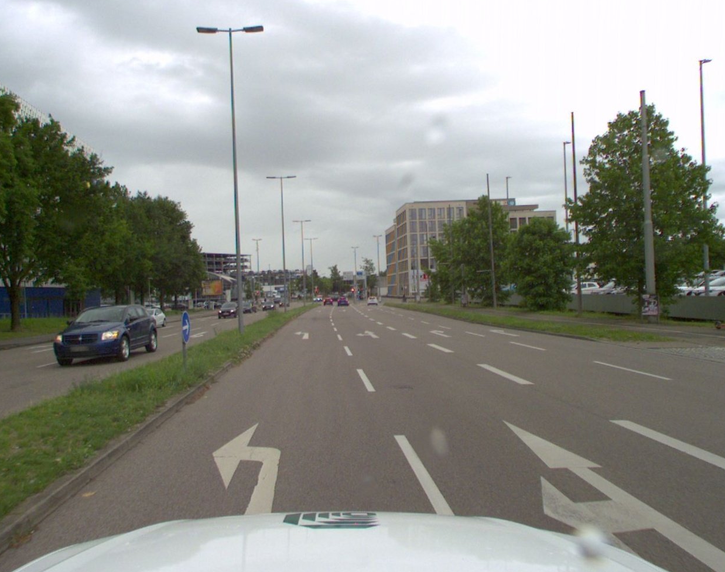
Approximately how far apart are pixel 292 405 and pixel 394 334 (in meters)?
15.8

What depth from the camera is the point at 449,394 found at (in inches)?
350

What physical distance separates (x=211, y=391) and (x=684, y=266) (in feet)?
92.6

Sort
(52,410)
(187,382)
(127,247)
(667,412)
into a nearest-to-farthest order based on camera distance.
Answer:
(52,410) → (667,412) → (187,382) → (127,247)

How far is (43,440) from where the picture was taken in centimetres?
538

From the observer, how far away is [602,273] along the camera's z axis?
27.4m

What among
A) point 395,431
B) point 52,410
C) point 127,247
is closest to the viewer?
point 395,431

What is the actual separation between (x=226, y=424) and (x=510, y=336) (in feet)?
56.5

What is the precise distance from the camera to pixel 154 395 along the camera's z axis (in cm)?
764

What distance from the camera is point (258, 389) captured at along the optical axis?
938 cm

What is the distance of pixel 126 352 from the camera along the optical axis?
14.9m

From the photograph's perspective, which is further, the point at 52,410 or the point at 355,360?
the point at 355,360

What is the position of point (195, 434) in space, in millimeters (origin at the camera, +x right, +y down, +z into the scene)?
(-1878, 1638, 6182)

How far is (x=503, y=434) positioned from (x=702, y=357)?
415 inches

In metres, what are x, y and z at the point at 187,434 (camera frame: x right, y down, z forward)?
(-1.98, 1.64, 6.18)

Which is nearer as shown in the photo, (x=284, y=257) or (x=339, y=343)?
(x=339, y=343)

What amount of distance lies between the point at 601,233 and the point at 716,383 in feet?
61.3

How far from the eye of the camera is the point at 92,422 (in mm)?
6116

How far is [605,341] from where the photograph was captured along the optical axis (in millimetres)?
19151

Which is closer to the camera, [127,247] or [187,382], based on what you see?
[187,382]

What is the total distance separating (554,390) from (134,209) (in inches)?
2833

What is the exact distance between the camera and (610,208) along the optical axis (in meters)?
27.2

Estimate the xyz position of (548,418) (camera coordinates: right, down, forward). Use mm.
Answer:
(2295, 1643, 7274)
